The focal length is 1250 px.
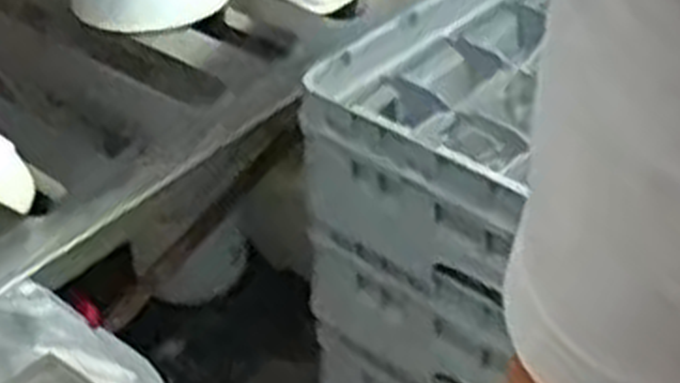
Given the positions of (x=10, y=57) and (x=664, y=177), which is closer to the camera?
(x=664, y=177)

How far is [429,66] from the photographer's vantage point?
1.17m

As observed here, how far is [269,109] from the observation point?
115.2 cm

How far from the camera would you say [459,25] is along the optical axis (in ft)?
3.88

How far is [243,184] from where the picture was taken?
1429 mm

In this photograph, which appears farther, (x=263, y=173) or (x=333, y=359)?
(x=263, y=173)

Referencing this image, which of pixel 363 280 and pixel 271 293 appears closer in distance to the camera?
pixel 363 280

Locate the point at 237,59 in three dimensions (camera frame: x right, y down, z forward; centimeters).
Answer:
(-11.0, -14.3, 133.9)

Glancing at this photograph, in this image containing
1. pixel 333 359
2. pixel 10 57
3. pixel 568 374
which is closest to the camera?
pixel 568 374

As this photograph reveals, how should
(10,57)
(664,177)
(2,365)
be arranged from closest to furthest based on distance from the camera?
(664,177) → (2,365) → (10,57)

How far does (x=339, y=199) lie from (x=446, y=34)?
20.1 centimetres

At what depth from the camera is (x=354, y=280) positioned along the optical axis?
113.4cm

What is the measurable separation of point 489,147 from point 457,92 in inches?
5.18

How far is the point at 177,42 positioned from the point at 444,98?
0.29 meters

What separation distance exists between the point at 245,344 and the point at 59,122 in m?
0.35

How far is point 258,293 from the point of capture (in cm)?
148.1

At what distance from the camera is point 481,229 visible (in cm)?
102.9

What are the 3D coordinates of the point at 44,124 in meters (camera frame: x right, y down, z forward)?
(-0.354, -0.079, 1.475)

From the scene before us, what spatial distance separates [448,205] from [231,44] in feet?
1.36

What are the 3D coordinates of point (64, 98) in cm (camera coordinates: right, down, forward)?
(-33.1, -11.2, 148.2)

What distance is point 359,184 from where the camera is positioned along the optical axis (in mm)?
1077

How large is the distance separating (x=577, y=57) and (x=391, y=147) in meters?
0.70

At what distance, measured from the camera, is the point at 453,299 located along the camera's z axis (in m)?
1.08
